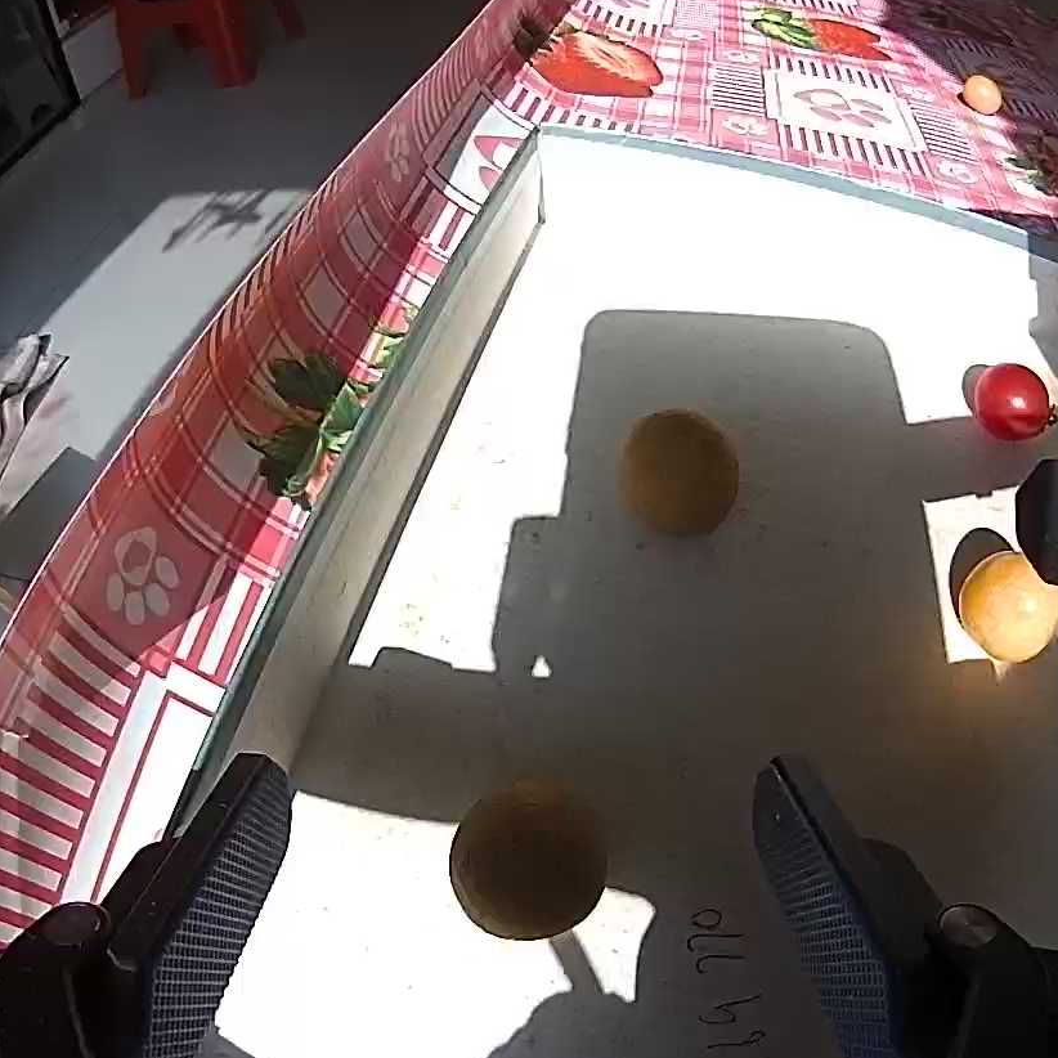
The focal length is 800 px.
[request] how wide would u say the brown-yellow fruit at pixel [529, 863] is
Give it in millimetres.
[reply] Approx. 26 millimeters
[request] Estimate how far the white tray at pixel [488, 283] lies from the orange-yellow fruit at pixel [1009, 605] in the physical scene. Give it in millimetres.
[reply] Approx. 153 millimeters
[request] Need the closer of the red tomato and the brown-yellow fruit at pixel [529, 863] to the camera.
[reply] The brown-yellow fruit
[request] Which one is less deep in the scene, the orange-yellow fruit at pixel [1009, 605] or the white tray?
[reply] The orange-yellow fruit
